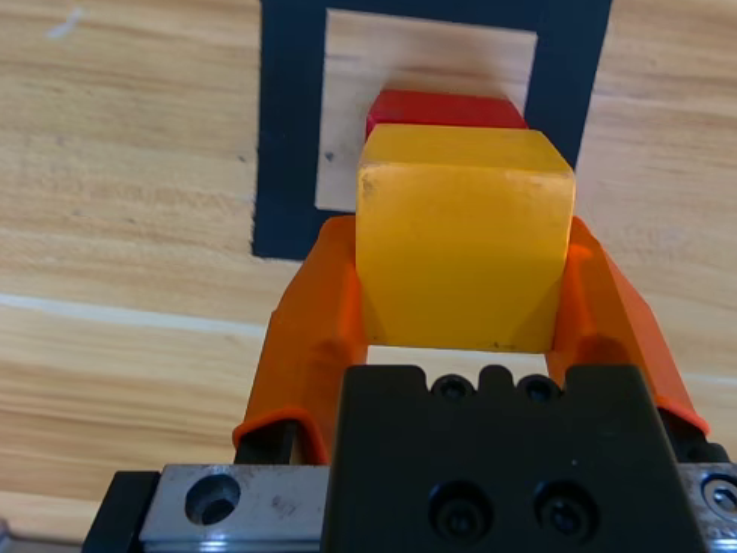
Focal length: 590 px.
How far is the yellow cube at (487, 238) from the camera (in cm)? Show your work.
Actual size ≈ 4.2 cm
Edge pixels: (356, 233), (567, 242)
Apparent size = sqrt((567 - 356)^2 + (242 - 233)^2) = 211 px
Distance from the camera = focal length * actual size / apparent size = 590 * 4.2 / 211 = 11.7 cm
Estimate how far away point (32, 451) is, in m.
0.230
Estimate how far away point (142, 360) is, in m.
0.216
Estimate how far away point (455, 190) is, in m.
0.115
